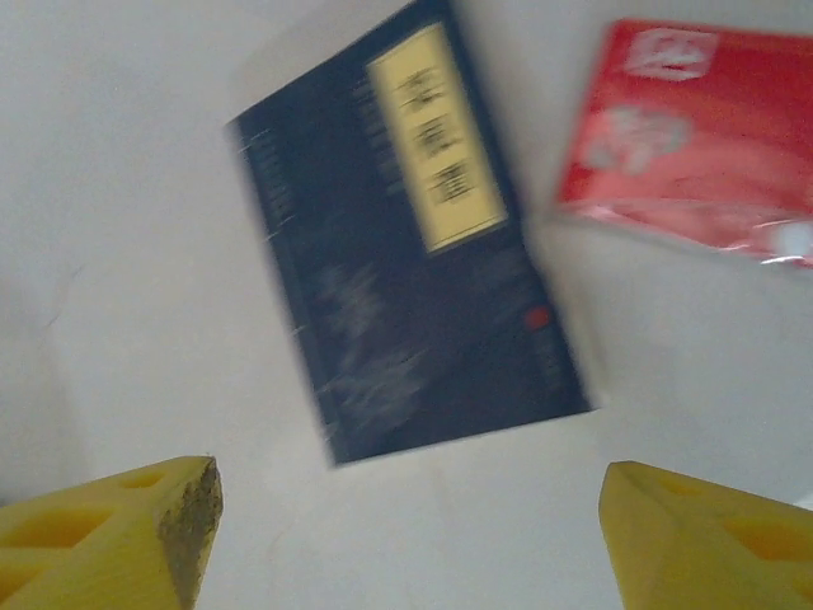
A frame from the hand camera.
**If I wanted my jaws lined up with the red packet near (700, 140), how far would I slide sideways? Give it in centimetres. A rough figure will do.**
11 cm to the right

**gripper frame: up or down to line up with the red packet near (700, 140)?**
up

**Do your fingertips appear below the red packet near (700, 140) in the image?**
yes

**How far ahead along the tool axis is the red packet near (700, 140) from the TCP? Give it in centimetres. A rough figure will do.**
~12 cm

